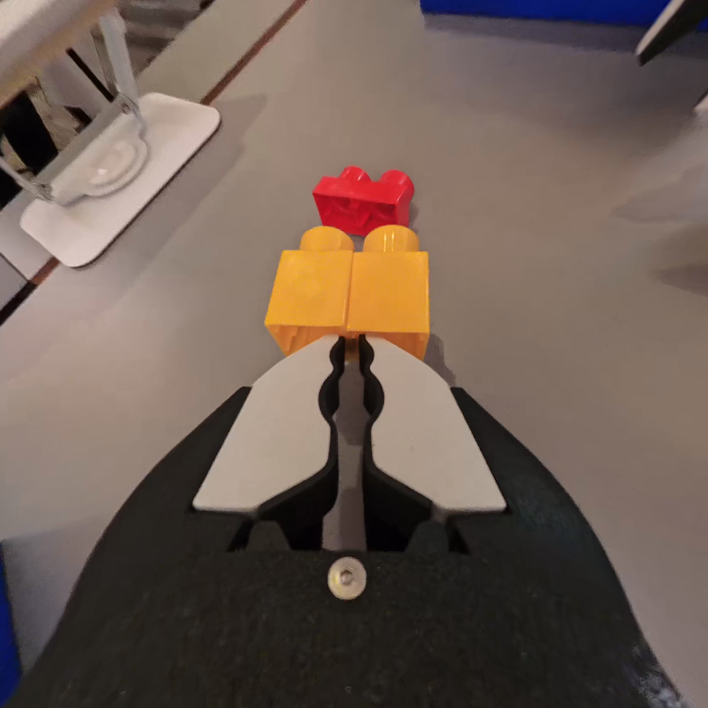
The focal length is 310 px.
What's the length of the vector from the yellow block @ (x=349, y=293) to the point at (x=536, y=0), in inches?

13.4 in

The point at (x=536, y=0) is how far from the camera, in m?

0.266 m

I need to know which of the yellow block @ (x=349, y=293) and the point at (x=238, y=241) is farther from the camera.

the point at (x=238, y=241)

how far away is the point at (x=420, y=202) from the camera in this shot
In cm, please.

23.6 cm

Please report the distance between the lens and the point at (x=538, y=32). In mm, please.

272 mm

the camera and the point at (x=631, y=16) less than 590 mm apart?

yes

